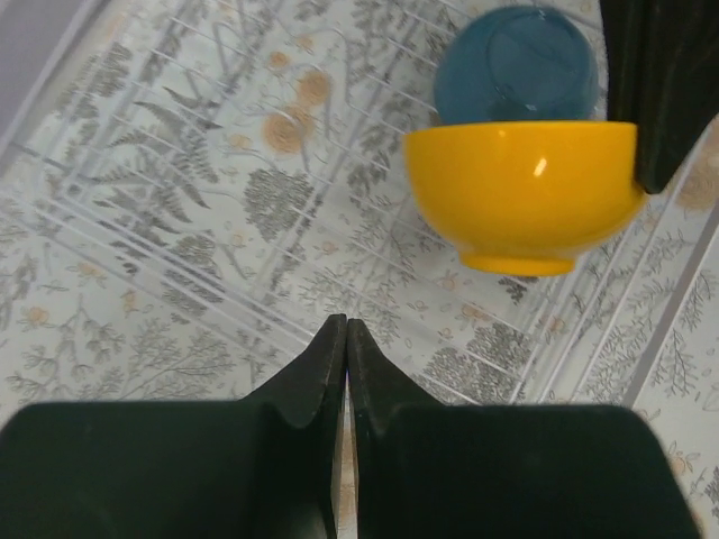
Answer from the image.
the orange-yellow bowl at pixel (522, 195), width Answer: Roughly 8.7 centimeters.
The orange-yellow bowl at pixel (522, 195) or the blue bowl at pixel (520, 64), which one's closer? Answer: It looks like the orange-yellow bowl is nearer.
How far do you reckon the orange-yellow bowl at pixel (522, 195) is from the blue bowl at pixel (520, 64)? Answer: Looks like 17.6 centimeters.
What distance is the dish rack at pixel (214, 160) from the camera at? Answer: Around 35.4 centimeters.
